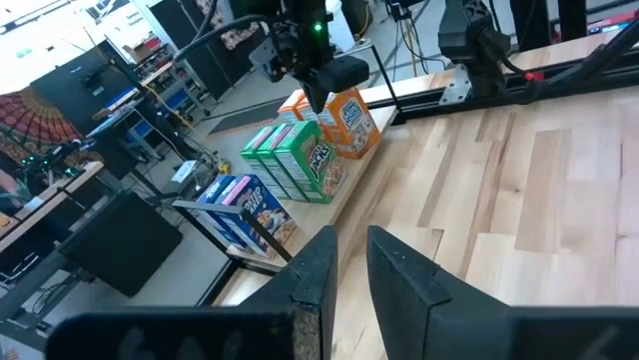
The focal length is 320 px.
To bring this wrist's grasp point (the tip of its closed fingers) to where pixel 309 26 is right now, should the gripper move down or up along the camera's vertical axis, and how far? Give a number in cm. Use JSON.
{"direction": "up", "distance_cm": 21.6}

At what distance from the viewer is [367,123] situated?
60.2 centimetres

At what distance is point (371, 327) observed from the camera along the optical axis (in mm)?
395

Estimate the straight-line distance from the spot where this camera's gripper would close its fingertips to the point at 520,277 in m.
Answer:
0.325

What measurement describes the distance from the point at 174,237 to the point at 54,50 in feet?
9.911

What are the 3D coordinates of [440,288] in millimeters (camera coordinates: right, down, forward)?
(24, 21, 64)

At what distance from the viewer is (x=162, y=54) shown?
4.833 meters

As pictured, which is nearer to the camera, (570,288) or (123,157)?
(570,288)

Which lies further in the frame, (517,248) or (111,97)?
(111,97)

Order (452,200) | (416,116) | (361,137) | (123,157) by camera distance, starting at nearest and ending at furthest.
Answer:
(452,200) → (361,137) → (416,116) → (123,157)

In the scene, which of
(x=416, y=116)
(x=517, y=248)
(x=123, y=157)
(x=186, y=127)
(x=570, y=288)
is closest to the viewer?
(x=570, y=288)

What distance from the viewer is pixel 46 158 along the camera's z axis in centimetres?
257.7

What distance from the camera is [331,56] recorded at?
1.455 ft

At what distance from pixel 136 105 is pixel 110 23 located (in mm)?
2356

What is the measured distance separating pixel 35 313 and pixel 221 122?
297.4 cm

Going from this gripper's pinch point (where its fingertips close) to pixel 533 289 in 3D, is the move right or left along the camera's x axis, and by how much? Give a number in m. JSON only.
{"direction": "right", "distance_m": 0.210}

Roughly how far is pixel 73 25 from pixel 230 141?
2385 millimetres

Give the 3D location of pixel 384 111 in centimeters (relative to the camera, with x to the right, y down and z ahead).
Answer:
(13.1, -14.9, 67.7)

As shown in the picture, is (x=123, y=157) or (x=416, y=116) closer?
(x=416, y=116)

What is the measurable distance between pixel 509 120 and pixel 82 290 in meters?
3.487

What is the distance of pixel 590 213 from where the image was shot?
0.360m

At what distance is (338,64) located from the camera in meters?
0.414

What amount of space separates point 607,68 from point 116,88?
11.668 ft

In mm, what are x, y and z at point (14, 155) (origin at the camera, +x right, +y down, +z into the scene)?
(-2566, -228, 2669)

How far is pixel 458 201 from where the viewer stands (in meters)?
0.468

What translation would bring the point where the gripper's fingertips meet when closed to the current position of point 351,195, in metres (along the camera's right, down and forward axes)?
(0.045, 0.004, 0.492)

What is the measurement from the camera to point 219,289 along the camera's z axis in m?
0.591
